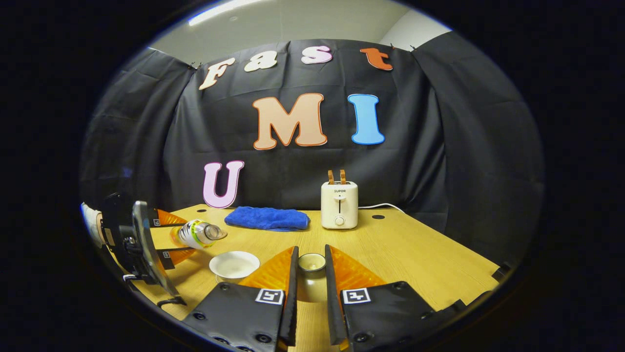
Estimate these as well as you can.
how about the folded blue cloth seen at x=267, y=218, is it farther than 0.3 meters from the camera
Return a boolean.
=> True
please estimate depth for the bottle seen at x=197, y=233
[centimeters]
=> Approximately 18.9 centimeters
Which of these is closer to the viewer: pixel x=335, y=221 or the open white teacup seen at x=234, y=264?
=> The open white teacup seen at x=234, y=264
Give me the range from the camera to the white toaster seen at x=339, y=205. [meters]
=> Approximately 0.503 meters
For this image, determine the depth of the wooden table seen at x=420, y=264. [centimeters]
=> Approximately 23.0 centimeters
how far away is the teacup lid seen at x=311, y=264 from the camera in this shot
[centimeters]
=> Approximately 11.8 centimeters
